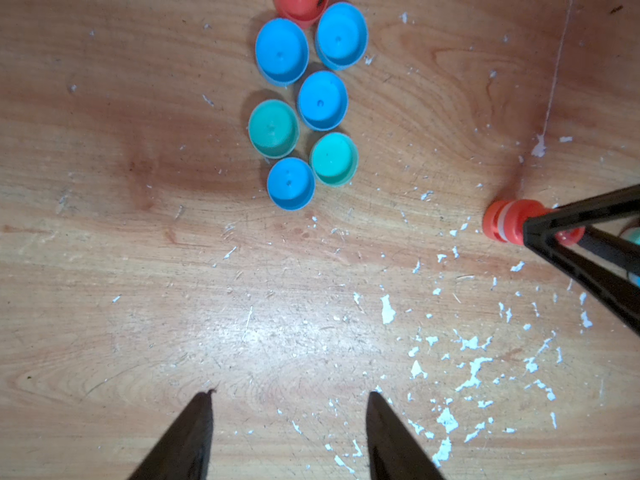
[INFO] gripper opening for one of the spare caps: 0.027 metres
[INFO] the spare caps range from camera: 0.152 metres
